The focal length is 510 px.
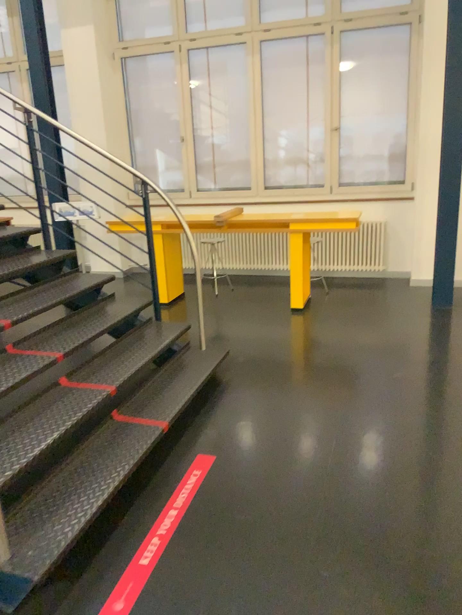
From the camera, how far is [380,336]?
4.09 metres

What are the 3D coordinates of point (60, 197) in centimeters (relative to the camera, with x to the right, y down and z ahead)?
(-129, -79, 387)

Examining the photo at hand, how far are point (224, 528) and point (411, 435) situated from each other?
1.16 metres

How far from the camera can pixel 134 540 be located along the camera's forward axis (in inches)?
80.4

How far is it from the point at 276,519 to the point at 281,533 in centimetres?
9

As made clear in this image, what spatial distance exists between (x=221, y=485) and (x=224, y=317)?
7.95ft

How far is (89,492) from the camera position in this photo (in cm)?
206

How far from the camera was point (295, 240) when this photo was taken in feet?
15.5

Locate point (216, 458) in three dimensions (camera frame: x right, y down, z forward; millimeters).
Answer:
(-67, 800, 2578)

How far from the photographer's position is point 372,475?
2.36m

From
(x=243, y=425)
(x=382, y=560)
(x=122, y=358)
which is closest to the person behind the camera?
(x=382, y=560)

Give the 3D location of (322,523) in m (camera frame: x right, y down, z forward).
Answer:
(0.38, 0.91, 2.08)

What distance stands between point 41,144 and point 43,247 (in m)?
0.76

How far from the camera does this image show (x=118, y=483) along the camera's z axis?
2.16 metres

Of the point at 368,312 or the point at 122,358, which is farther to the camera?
the point at 368,312

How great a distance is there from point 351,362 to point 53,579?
239 centimetres

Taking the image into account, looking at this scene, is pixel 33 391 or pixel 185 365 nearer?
pixel 33 391

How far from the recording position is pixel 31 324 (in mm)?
2955

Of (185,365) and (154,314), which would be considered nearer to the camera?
(185,365)

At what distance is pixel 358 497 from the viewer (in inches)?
87.4

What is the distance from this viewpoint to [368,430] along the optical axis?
275 cm

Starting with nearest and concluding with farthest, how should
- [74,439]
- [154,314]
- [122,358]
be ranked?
[74,439] → [122,358] → [154,314]

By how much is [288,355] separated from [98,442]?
1750 millimetres
